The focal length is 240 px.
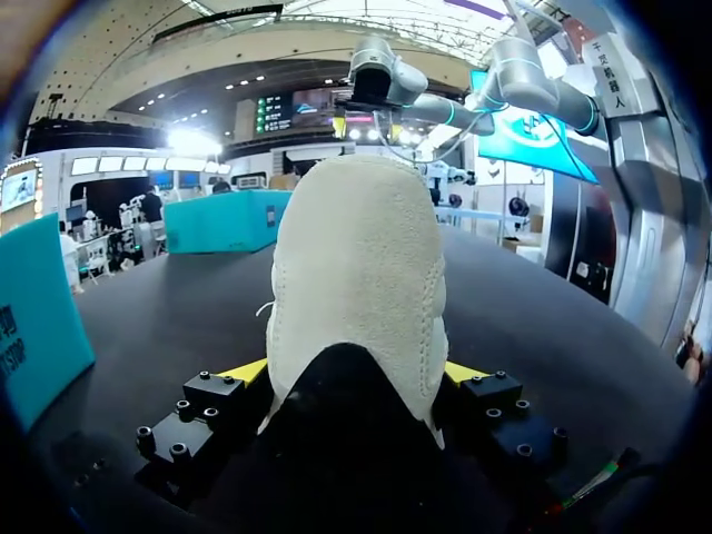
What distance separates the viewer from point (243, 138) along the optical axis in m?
5.040

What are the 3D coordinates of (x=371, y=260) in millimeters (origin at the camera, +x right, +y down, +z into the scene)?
(5, -4, 72)

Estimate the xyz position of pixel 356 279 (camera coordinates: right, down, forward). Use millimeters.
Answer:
(1, 2, 72)

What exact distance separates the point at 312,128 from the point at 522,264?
19.953 ft

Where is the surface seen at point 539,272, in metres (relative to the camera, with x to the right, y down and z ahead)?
(0.379, -0.002, 0.373)

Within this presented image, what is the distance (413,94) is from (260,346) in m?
0.632

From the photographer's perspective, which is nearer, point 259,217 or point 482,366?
point 482,366

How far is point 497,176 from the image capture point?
11.260 ft

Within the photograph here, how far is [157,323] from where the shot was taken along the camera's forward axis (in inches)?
7.44

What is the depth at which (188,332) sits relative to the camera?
18.3 cm

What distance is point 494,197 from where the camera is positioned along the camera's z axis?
3.554 metres

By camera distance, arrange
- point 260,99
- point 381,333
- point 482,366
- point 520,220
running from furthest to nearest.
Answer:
point 260,99, point 520,220, point 482,366, point 381,333

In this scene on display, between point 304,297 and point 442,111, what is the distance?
757 mm

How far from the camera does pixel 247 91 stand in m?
4.235

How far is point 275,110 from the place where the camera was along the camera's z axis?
4834mm

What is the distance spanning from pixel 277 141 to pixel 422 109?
603.4 centimetres

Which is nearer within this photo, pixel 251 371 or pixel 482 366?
pixel 251 371

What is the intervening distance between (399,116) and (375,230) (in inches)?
16.77

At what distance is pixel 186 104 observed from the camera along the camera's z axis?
11.658 feet

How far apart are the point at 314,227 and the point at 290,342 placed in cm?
3.9

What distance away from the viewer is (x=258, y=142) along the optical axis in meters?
5.241

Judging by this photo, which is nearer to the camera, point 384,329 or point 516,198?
point 384,329

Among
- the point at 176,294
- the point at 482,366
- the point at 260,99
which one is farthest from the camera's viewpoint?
the point at 260,99
